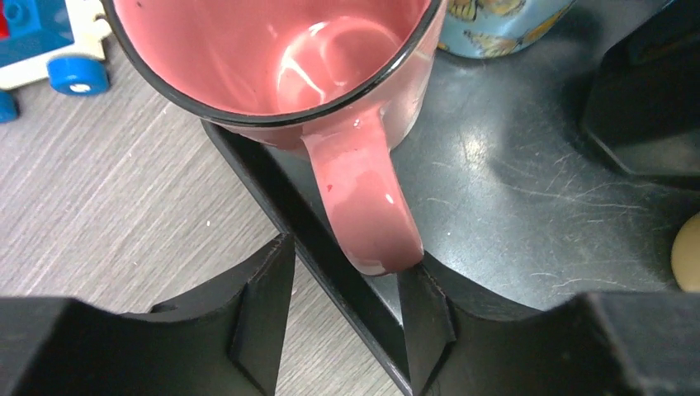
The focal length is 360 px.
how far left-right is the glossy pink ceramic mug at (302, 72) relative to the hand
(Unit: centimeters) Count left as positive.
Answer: 1.9
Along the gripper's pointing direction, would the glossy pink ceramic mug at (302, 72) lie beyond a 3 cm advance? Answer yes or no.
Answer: yes
